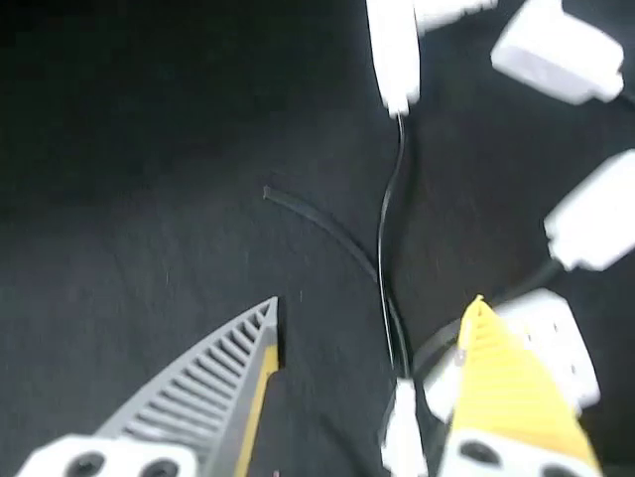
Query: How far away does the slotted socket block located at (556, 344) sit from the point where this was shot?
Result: 7.9 in.
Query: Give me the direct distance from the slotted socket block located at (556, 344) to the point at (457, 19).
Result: 6.3 in.
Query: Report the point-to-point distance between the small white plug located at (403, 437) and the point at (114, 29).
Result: 9.9 in.
